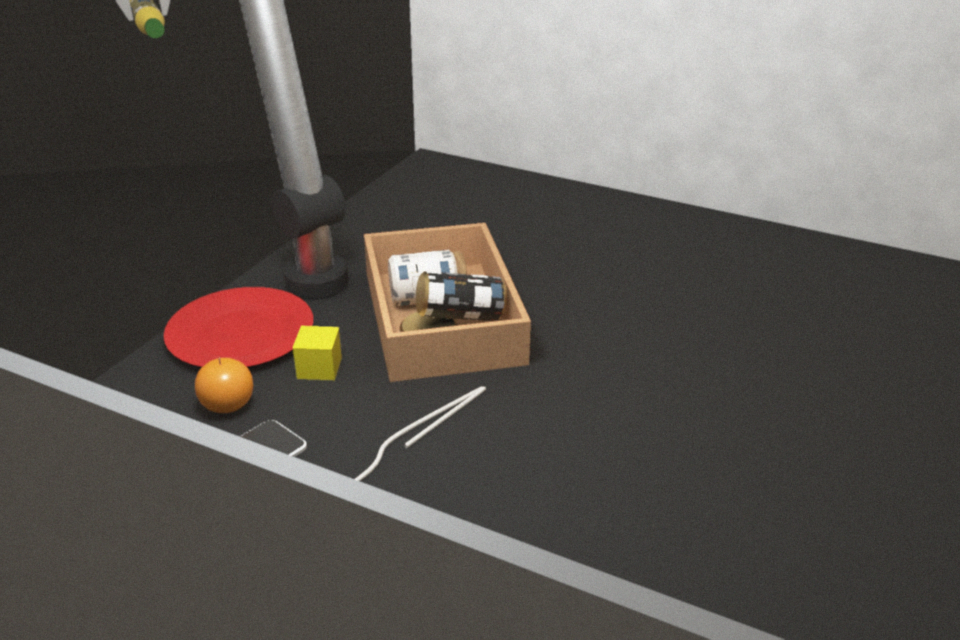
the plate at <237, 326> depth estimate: 4.6 feet
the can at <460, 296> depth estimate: 4.4 feet
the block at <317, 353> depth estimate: 4.2 feet
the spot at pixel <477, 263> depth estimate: 5.2 feet
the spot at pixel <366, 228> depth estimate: 5.5 feet
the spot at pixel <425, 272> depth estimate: 4.4 feet
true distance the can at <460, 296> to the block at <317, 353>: 0.7 feet
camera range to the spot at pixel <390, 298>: 4.9 feet
